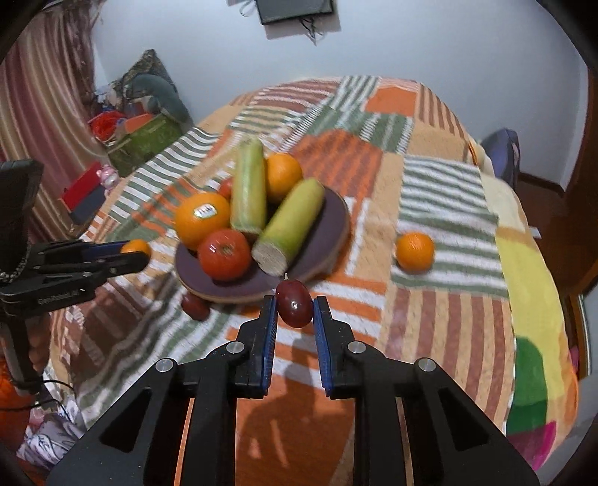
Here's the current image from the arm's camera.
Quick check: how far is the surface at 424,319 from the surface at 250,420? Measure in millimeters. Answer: 146
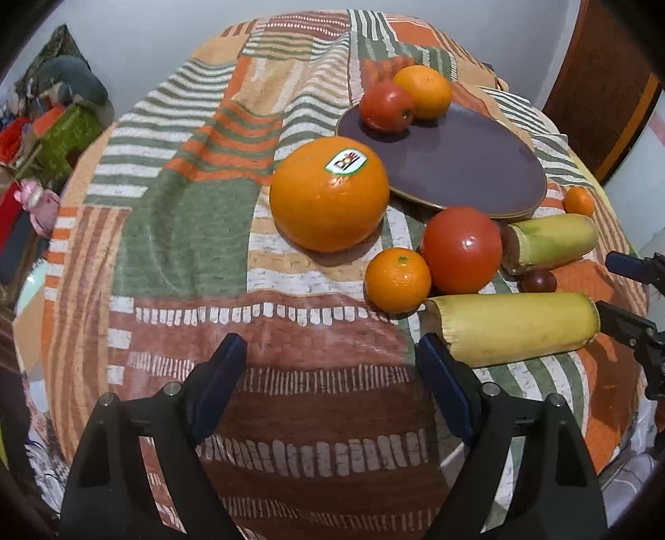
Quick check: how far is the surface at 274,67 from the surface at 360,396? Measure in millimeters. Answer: 420
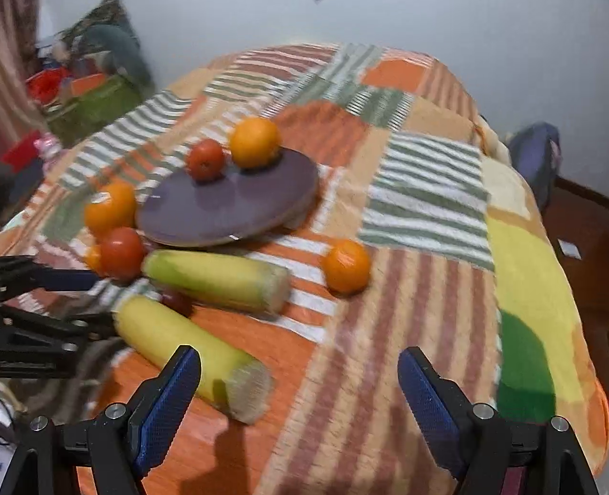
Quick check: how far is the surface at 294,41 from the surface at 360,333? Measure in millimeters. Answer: 1416
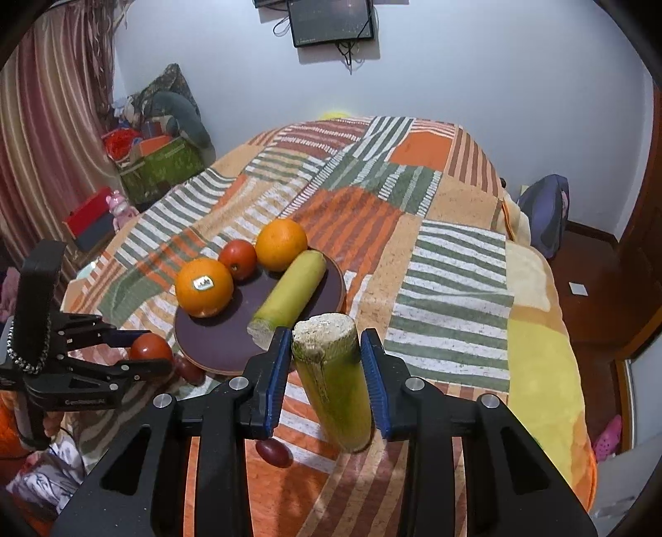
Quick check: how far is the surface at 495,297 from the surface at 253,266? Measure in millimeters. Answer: 272
